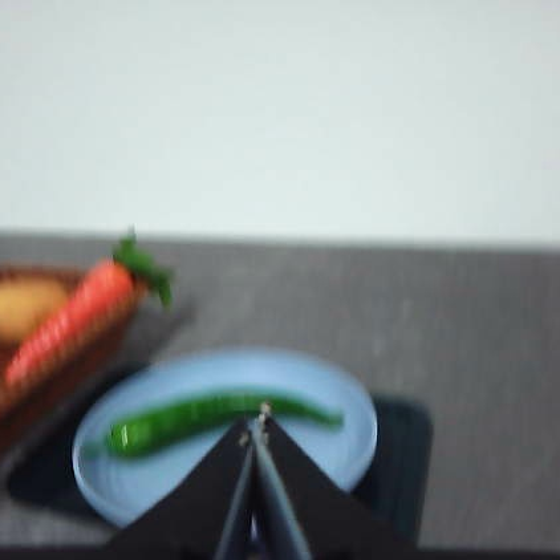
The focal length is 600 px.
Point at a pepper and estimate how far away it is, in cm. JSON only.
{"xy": [206, 416], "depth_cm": 41.3}
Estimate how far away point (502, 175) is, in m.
0.666
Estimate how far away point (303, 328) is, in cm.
57.0
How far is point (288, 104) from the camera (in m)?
0.699
